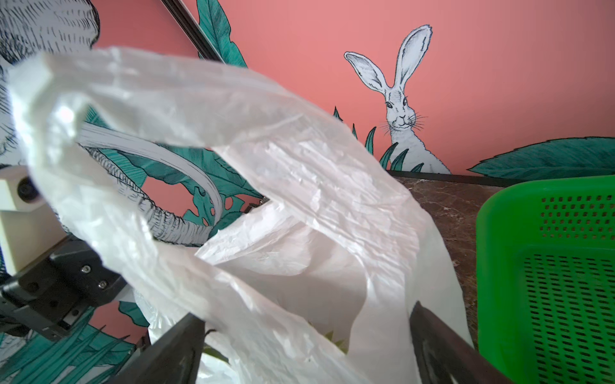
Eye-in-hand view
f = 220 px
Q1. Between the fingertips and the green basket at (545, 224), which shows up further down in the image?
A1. the fingertips

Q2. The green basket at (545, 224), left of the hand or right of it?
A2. right

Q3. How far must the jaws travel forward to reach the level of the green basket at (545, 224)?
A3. 19.2 cm

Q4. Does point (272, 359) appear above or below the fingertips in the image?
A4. below

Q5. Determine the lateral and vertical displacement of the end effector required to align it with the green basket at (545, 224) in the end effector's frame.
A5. right 33.3 cm and down 7.7 cm

